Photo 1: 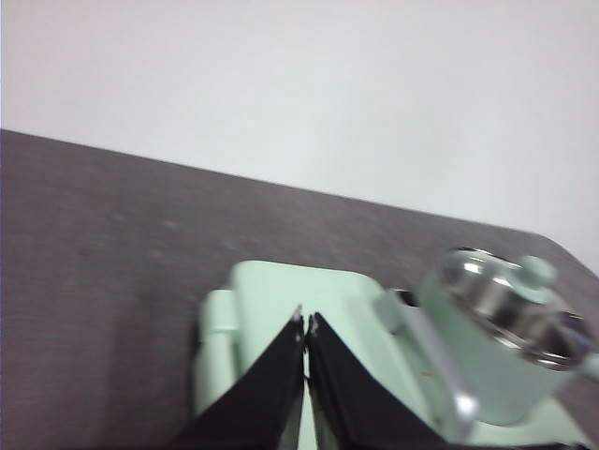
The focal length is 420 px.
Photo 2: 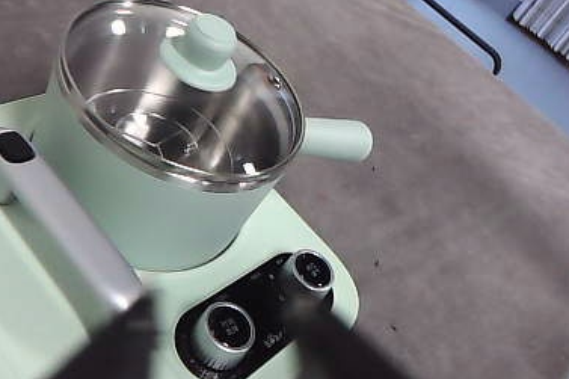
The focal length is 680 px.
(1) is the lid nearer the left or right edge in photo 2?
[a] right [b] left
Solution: b
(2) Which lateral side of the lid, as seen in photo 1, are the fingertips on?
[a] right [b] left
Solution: b
